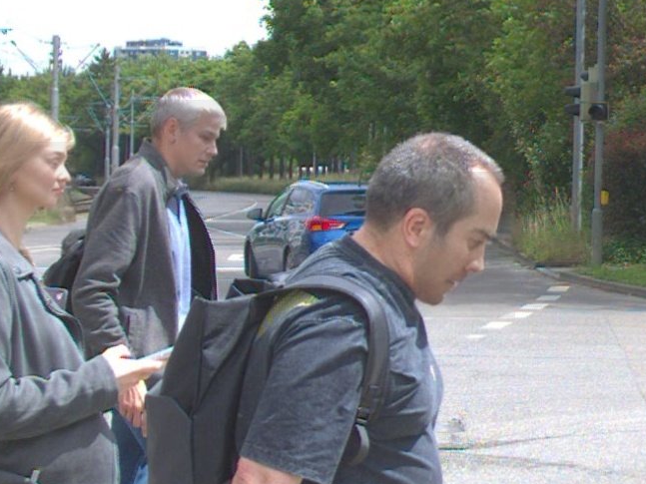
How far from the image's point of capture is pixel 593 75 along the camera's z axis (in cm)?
5878

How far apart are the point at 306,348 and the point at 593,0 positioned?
182ft

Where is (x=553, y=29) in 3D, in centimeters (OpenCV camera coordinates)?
(403, -371, 5983)

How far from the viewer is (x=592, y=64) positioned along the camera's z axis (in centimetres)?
5952

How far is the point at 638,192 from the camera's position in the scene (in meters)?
51.2

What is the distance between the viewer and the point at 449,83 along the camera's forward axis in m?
75.6

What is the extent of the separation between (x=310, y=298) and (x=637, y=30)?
4606 centimetres

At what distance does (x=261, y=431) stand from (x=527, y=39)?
182ft

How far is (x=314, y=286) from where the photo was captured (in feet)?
17.9

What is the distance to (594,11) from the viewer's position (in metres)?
61.5

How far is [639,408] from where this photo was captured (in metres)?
22.2

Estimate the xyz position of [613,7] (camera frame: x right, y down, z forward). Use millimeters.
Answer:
(4908, -3949, 57670)

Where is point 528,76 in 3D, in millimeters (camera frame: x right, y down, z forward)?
(3804, -3064, 63410)

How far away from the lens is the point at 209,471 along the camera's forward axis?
5435 mm

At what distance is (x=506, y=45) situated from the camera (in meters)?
64.8
